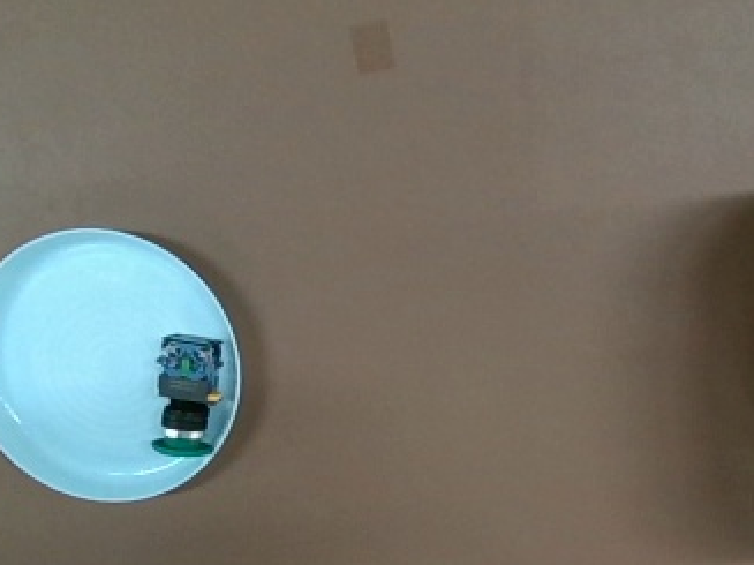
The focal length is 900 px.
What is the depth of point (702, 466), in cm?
63.1
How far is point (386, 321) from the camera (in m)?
0.608
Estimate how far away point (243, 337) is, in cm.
61.0
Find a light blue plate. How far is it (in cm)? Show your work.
Location: (70, 321)
Edge pixels: (102, 231), (102, 501)
Apparent size = 501 - 231 = 270 px
Physical size ≈ 18.4 cm
Depth = focal length × physical size / apparent size = 900 × 18.4 / 270 = 61.3 cm
